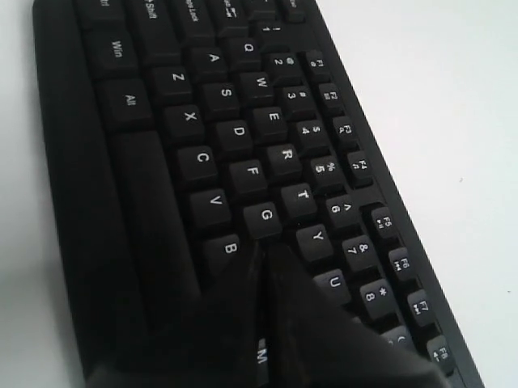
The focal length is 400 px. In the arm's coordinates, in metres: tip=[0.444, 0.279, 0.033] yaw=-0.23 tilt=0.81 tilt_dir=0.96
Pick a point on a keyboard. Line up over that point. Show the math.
Keyboard: at (163, 170)
Where the gripper would land: (234, 296)
Gap right in the image ≈ -0.029 m
Gap up in the image ≈ 0.045 m
Image right, in the arm's axes = (cos(yaw), sin(yaw)) = (cos(-0.23), sin(-0.23)) = (0.974, -0.228)
Image up, in the arm's axes = (-sin(yaw), cos(yaw)) = (0.228, 0.974)
Move = gap right × image right + gap up × image up = -0.029 × (0.974, -0.228) + 0.045 × (0.228, 0.974) = (-0.018, 0.050) m
New position = tip + move = (0.444, 0.279) + (-0.018, 0.050) = (0.426, 0.329) m
Distance to move = √((-0.018)² + 0.050²) = 0.053 m
Lined up already (within 0.02 m)? 0.053 ≥ 0.02, so no
